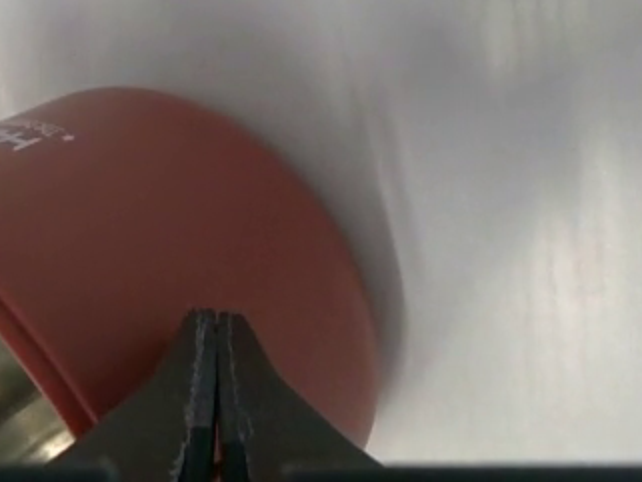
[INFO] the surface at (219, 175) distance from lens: 18.7 cm
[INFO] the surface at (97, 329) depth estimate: 14.6 cm
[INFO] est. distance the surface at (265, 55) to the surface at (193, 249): 5.8 cm
